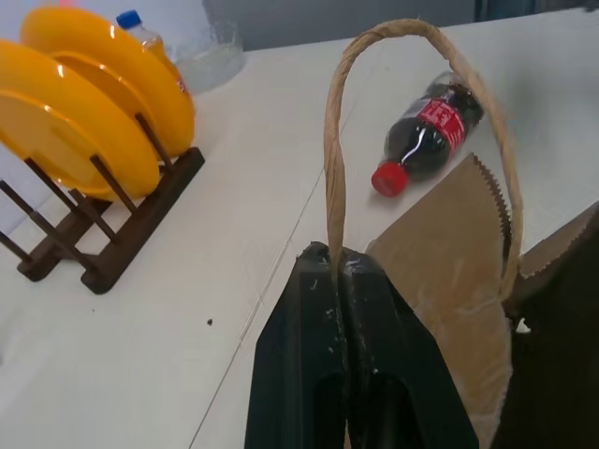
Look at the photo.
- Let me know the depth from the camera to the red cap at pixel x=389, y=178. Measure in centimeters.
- It's about 31.7 cm away.
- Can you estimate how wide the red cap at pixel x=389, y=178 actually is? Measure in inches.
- It measures about 1.2 in.
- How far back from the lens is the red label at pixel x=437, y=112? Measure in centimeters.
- Estimated at 32.0 cm.
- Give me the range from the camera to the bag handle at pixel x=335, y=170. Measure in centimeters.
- Roughly 9.2 cm.
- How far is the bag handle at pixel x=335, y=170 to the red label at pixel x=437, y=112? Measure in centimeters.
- ~26.9 cm
